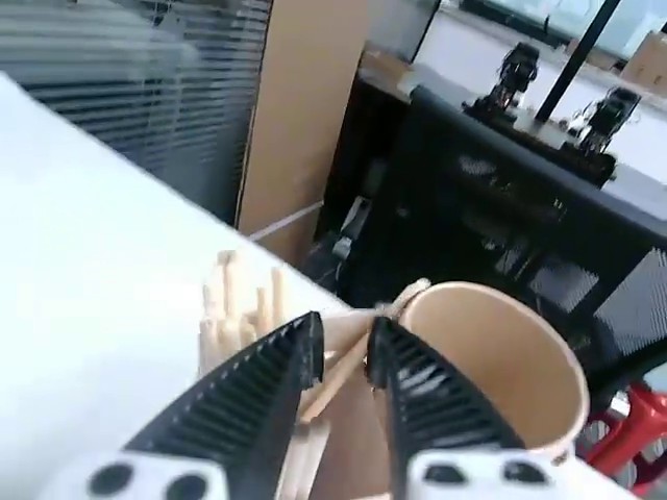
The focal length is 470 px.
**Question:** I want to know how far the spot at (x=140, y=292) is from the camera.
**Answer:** approximately 361 mm

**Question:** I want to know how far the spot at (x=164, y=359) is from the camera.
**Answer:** approximately 327 mm

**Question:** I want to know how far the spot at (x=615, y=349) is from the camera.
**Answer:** approximately 628 mm

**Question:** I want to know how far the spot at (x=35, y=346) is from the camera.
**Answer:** approximately 300 mm

